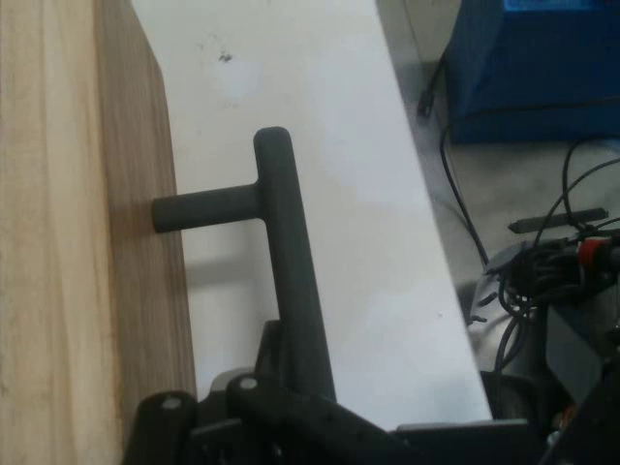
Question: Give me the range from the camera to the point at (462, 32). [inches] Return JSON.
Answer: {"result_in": 32.9}

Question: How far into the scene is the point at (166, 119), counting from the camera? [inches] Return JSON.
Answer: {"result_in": 11.7}

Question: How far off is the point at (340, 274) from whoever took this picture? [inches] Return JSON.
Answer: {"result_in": 11.1}

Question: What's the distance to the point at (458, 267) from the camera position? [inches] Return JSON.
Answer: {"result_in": 34.0}

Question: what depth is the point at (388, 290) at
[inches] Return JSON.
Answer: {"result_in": 11.0}

